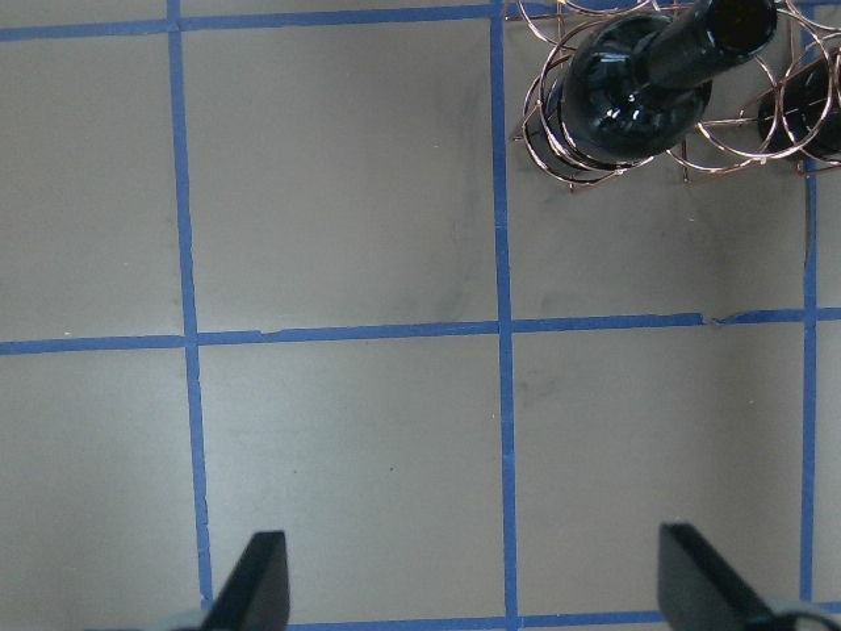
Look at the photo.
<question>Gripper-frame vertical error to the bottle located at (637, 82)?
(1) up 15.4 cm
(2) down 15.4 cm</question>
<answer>(1)</answer>
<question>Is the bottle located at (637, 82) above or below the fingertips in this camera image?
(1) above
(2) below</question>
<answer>(1)</answer>
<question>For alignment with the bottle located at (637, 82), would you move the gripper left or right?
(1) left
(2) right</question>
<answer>(2)</answer>
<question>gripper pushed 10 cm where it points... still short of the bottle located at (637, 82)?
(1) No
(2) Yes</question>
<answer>(2)</answer>
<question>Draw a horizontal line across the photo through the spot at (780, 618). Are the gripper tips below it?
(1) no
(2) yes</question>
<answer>(1)</answer>
